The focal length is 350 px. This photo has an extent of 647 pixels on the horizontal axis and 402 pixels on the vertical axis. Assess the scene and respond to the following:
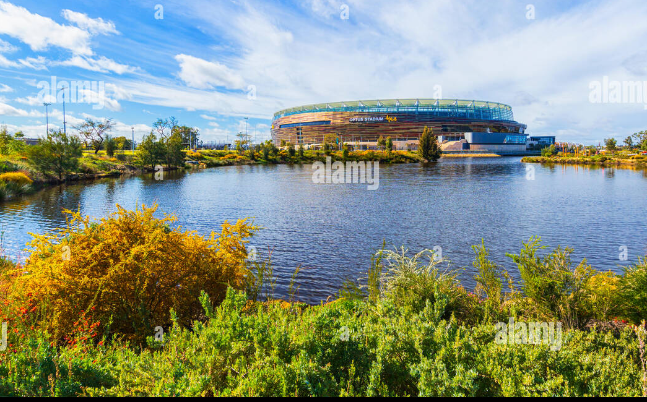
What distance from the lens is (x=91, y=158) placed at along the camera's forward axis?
214 feet

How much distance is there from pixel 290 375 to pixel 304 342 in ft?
1.70

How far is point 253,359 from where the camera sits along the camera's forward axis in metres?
3.84

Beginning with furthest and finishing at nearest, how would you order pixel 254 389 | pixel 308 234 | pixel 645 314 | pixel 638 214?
pixel 638 214 → pixel 308 234 → pixel 645 314 → pixel 254 389

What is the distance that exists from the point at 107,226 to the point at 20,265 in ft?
19.1

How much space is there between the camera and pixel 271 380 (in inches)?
129

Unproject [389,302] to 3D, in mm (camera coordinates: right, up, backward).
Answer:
(1083, -1640, -5663)

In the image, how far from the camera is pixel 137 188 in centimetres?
4335

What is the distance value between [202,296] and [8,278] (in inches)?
209

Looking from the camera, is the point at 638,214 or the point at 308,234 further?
the point at 638,214

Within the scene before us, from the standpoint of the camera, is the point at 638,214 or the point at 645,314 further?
the point at 638,214

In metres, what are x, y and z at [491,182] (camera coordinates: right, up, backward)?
(22.20, 2.48, -45.37)

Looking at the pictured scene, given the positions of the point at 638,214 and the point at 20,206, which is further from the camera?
the point at 20,206

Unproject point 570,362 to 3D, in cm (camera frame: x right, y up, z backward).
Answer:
(273, -179, -374)

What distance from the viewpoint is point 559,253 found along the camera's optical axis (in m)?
6.93

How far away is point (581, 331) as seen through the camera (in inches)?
214

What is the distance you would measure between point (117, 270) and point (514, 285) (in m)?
10.9

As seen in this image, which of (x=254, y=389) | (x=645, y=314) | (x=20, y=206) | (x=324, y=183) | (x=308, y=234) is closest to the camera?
(x=254, y=389)

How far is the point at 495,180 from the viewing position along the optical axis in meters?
47.8

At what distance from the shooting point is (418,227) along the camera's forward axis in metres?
20.1

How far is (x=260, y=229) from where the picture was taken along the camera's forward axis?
20.0 metres

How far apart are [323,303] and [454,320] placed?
5775mm
